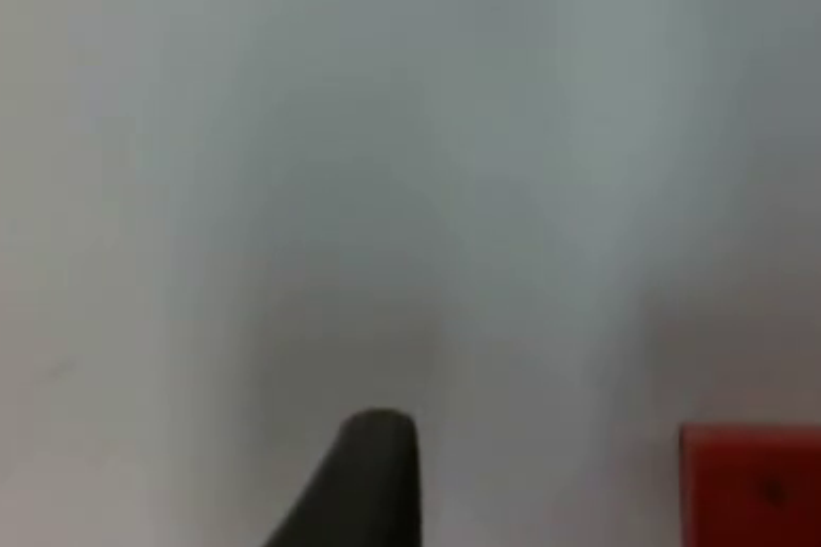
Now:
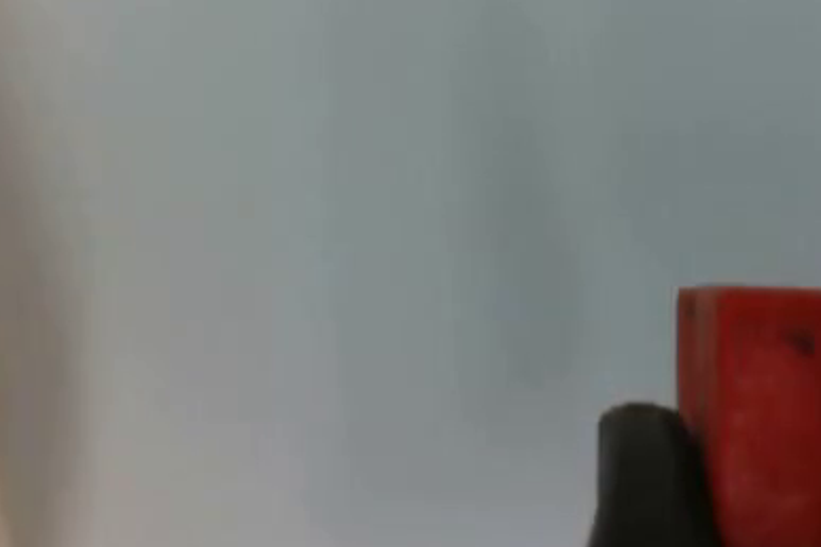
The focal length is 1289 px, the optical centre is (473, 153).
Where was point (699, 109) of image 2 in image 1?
out of view
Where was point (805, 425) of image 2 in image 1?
moved
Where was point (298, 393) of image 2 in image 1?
[91, 169]
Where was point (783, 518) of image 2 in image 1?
moved
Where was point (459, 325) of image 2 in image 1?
[346, 59]
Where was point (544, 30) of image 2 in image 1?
out of view
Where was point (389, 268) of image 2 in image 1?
out of view
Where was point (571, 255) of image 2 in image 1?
out of view
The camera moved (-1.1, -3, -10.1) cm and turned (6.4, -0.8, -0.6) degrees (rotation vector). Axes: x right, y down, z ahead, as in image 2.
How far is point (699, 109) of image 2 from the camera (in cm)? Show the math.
Same point in image 1: out of view, so can't triangulate
Depth: about 27.6 cm
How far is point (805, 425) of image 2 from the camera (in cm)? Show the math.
Same point in image 1: it moved, so can't triangulate
Depth: about 9.1 cm
